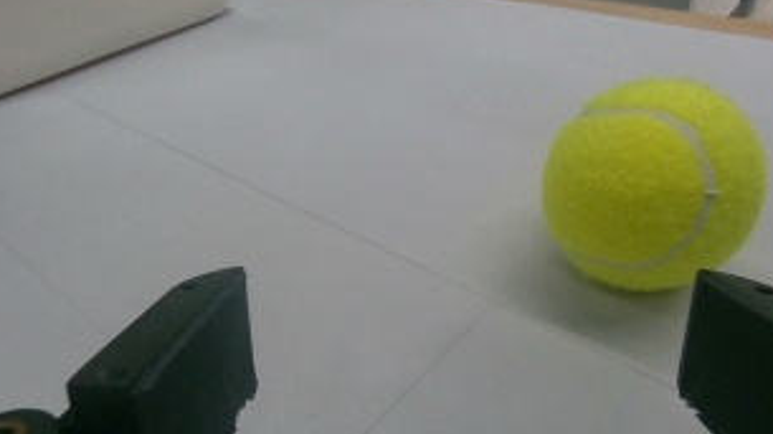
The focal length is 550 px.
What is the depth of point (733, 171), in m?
0.151
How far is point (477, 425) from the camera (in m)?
0.157
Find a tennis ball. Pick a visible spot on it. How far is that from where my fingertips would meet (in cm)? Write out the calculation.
Where the fingertips would meet: at (457, 313), depth ≈ 11.2 cm
Tennis ball: at (655, 163), depth ≈ 15.0 cm
Forward = object depth − fingertip depth = 15.0 − 11.2 = 3.8 cm
Right of the fingertips ≈ 5.7 cm
Down from the fingertips ≈ -3.8 cm
Total distance = √(forward² + right² + down²) = √(3.8² + 5.7² + (-3.8)²) = 7.8 cm
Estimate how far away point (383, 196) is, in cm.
24.6
